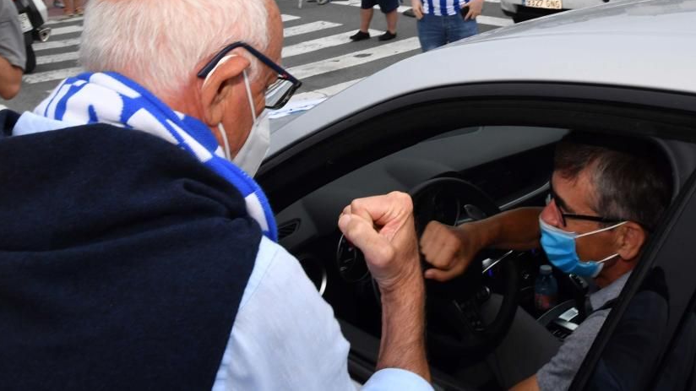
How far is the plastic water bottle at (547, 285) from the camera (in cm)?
257.6
